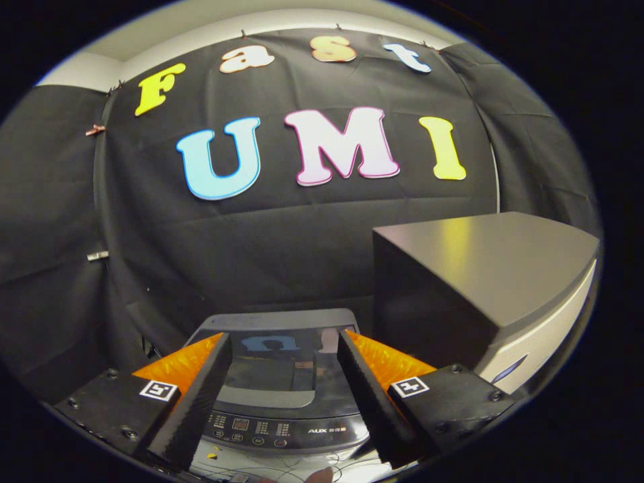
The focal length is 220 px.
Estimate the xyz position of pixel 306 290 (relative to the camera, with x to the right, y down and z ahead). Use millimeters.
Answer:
(-51, 200, 772)

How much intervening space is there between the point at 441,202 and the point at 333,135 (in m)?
0.476

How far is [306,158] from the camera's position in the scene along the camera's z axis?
2.238 ft

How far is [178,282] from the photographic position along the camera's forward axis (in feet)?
2.470

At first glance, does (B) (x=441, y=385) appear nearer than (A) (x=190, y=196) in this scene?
Yes

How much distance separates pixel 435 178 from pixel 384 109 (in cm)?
34.5

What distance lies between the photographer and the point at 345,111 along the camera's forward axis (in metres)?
0.650

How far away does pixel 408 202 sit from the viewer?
0.726 m

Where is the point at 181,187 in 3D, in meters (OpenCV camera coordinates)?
(-0.510, -0.240, 0.672)

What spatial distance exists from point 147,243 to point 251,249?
0.478 meters

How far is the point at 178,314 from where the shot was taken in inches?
30.76

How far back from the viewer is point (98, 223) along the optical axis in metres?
0.628

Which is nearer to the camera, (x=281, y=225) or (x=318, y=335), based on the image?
(x=318, y=335)

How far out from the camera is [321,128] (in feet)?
2.170

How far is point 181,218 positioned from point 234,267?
11.87 inches

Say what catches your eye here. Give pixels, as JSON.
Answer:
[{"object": "dark grey box", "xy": [474, 282]}, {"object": "washing machine", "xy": [280, 402]}, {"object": "glass lid", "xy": [280, 365]}]

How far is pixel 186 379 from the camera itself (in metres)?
0.070

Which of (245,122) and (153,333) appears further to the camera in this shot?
(153,333)
